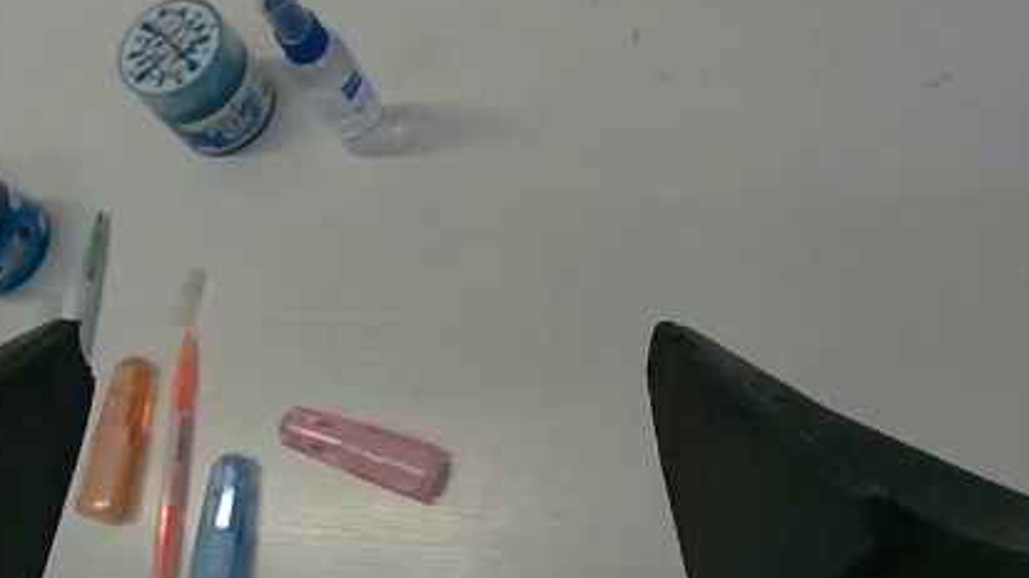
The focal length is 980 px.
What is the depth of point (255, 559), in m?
0.471
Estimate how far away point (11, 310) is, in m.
0.570
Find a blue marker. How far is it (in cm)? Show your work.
Location: (222, 549)
Endpoints: (194, 543), (253, 549)
Size in the image = sqrt((253 - 194)^2 + (549 - 543)^2) = 59 px
Physical size ≈ 2.9 cm
Distance = focal length * physical size / size in the image = 980 * 2.9 / 59 = 48.2 cm
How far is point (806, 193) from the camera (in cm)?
46.5
